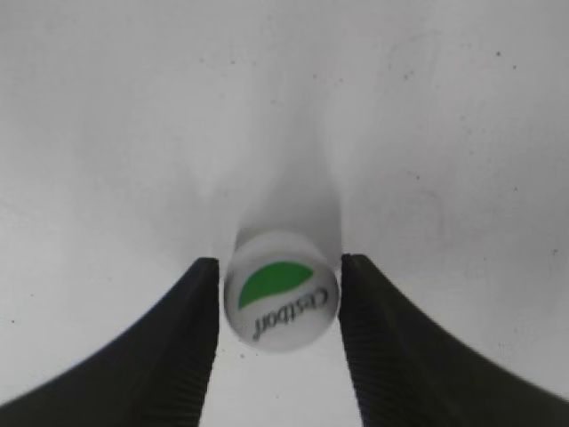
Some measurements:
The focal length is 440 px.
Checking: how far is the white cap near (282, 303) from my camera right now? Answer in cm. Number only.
11.1
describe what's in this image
Two dark gripper fingers sit on either side of a white round top with a green shape and dark lettering, over a pale surface with small dark specks.
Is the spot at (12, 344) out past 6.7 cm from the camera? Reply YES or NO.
YES.
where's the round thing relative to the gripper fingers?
It's between the tips of the two dark gripper fingers.
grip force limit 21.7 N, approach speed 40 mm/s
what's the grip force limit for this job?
21.7 N
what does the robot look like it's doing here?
It seems to be picking up or placing a small round-topped object with its gripper.
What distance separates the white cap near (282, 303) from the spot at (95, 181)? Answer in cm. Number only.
5.8
